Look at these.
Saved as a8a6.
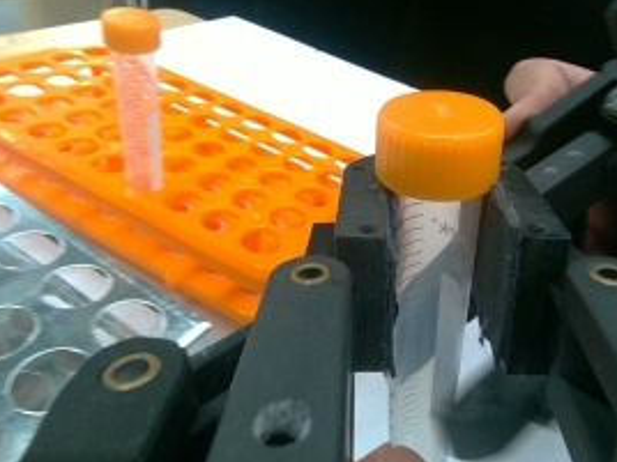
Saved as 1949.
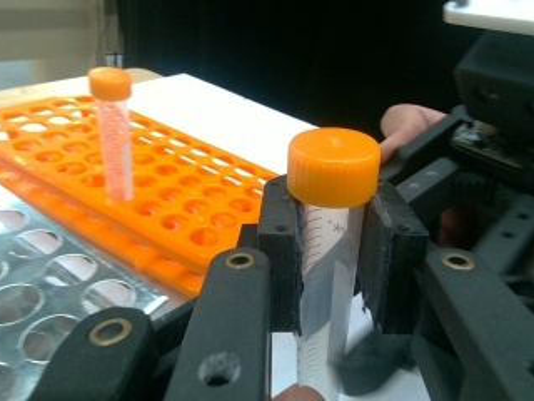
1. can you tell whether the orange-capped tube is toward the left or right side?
Left
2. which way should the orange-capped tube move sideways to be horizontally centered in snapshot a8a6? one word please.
Right
